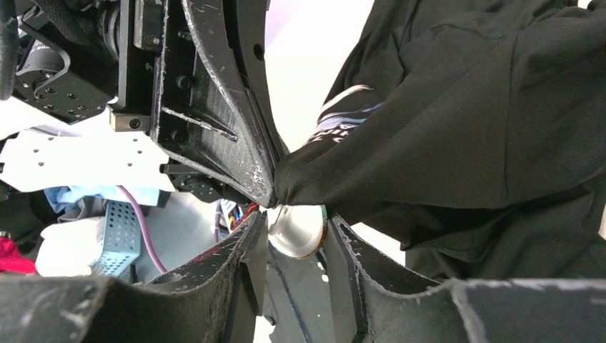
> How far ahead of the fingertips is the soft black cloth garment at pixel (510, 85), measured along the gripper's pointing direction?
3.5 in
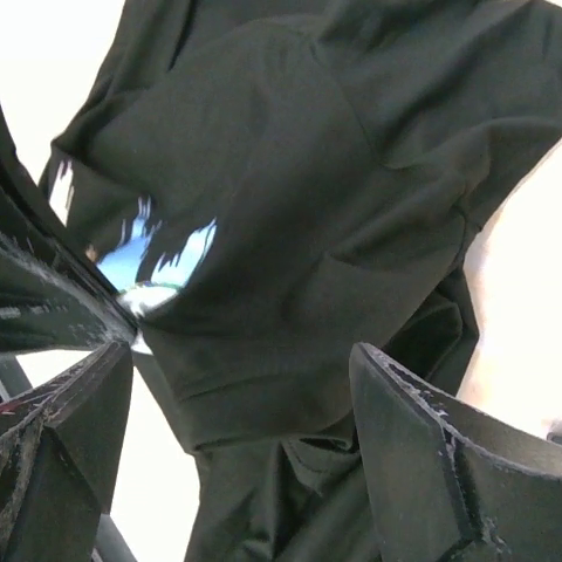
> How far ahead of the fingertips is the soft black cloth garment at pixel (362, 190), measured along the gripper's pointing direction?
4.5 in
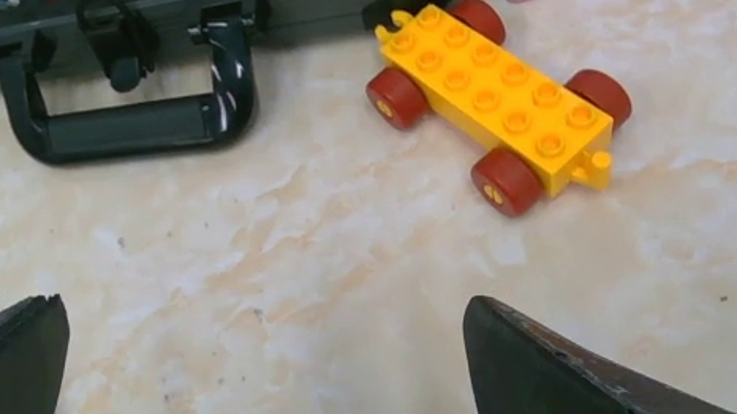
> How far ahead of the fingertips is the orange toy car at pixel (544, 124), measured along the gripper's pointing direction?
4.4 in
